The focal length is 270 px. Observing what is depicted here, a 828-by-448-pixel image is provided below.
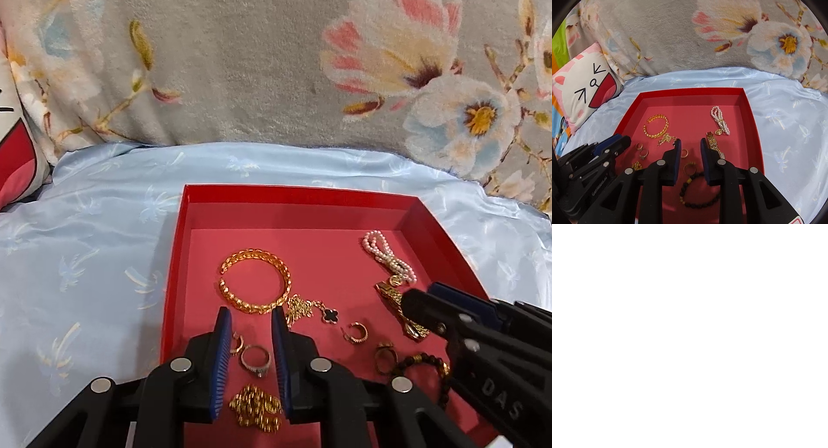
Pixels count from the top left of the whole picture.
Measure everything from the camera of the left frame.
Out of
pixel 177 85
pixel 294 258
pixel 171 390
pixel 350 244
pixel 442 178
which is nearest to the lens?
pixel 171 390

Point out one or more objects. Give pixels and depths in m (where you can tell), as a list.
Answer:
- gold hoop earring (357, 331)
- gold bangle (255, 286)
- grey floral blanket (250, 50): 0.266 m
- black clover (326, 315): 0.191 m
- silver ring (256, 360)
- red tray (181, 276)

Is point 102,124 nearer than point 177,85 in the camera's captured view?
No

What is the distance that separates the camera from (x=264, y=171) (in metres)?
0.317

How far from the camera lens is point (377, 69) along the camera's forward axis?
0.277m

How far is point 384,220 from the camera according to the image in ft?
0.910

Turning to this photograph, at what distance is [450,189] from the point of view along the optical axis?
33.0 centimetres

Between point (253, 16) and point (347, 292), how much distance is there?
303 millimetres

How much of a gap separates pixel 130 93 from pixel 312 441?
1.362 ft

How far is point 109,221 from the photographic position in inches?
8.79

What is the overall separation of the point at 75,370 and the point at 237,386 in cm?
11.2

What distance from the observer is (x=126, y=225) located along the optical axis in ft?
0.741

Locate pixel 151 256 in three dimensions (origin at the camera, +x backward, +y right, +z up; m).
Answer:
(-0.210, -0.106, -0.027)

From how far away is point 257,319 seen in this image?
0.595 ft

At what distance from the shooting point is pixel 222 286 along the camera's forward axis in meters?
0.192

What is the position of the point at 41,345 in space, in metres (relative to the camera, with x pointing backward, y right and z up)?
(-0.122, -0.170, -0.086)

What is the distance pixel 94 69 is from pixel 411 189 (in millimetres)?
454

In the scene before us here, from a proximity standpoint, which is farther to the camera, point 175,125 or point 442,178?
point 442,178
